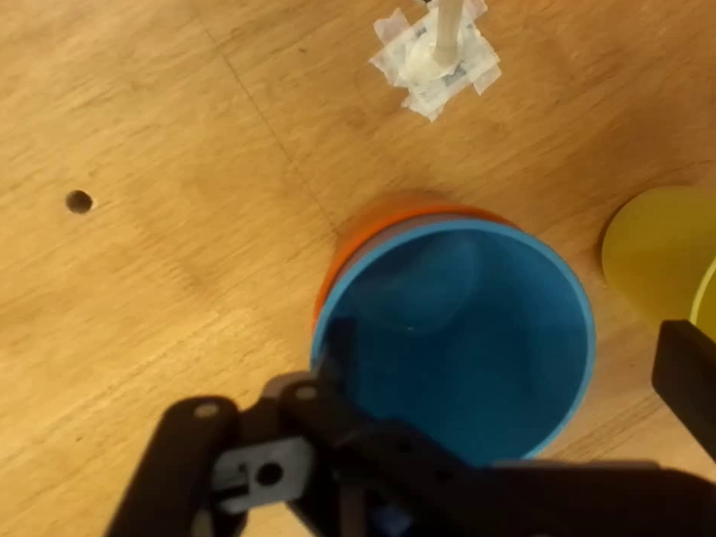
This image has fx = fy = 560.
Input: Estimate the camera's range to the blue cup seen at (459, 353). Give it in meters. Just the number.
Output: 0.215
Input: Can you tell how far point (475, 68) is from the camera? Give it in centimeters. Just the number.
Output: 22.8
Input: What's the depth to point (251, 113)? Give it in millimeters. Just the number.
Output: 230
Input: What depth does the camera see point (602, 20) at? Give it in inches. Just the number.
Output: 8.9
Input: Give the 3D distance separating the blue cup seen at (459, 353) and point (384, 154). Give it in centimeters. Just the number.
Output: 8.9
